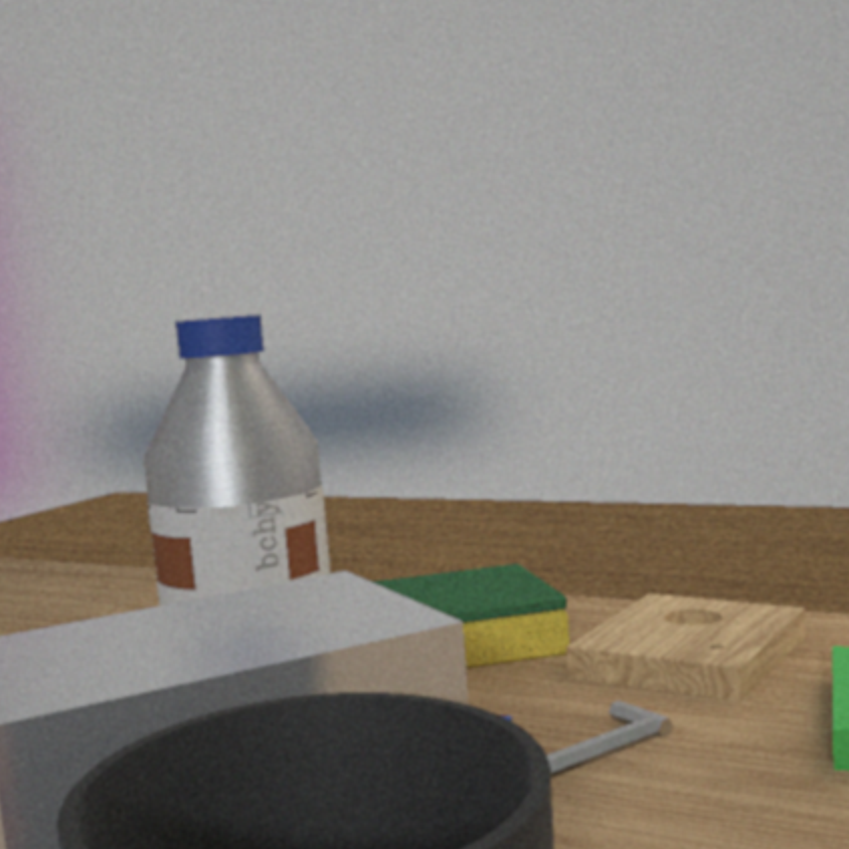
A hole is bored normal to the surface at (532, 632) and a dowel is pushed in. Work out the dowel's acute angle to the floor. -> 0°
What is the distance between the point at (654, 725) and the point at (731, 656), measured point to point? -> 0.056 m
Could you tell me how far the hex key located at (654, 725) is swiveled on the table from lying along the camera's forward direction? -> 55°
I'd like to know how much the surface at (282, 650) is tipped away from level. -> 1°
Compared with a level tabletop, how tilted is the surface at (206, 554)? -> 90°
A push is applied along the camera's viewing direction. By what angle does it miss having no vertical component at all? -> 6°
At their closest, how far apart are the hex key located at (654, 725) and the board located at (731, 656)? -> 0.029 m
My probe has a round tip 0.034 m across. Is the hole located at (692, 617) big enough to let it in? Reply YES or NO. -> NO
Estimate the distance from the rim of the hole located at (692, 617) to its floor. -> 0.006 m
